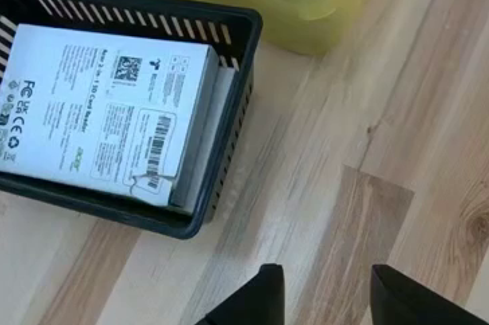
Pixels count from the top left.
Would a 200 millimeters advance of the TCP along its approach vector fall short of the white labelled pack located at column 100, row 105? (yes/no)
no

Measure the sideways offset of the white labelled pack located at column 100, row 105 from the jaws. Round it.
11 centimeters left to line up with the white labelled pack located at column 100, row 105.

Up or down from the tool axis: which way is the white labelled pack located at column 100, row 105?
In the gripper's frame, the vertical direction toward the white labelled pack located at column 100, row 105 is up.

